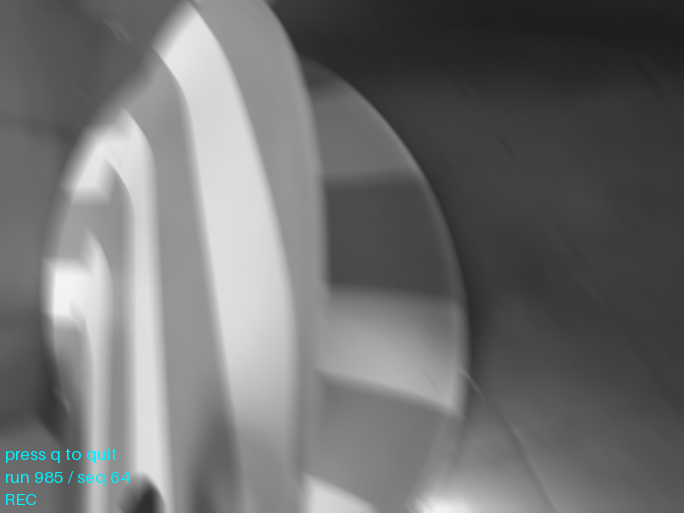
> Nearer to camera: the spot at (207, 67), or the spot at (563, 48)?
spot at (207, 67)
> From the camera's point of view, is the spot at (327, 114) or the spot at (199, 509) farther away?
spot at (327, 114)
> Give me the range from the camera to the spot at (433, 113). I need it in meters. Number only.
0.163
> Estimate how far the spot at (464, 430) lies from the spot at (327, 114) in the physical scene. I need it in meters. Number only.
0.104
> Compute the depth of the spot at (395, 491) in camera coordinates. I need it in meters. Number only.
0.162
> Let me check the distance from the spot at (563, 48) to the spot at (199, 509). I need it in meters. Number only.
0.148
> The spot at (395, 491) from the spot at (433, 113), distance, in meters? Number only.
0.114
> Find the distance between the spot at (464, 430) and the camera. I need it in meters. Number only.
0.161
